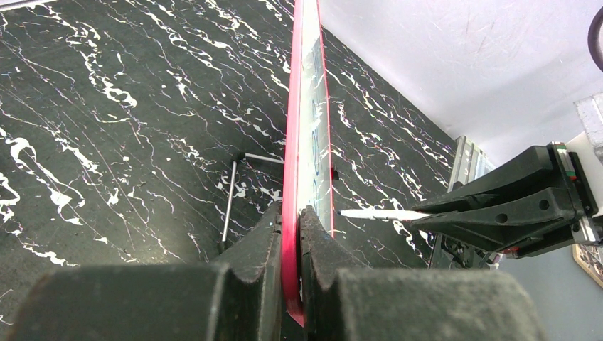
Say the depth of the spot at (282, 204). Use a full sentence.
The image puts the spot at (282, 204) at a depth of 12.4 centimetres.

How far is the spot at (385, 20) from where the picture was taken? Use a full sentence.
The image puts the spot at (385, 20) at a depth of 72.0 centimetres.

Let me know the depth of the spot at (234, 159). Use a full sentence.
The range from the camera to the spot at (234, 159) is 43.9 centimetres.

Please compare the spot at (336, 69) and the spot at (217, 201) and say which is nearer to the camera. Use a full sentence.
Of the spot at (336, 69) and the spot at (217, 201), the lower depth value goes to the spot at (217, 201).

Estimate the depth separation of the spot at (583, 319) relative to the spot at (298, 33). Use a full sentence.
Subtracting the depth of the spot at (298, 33) from that of the spot at (583, 319) gives 45.4 centimetres.

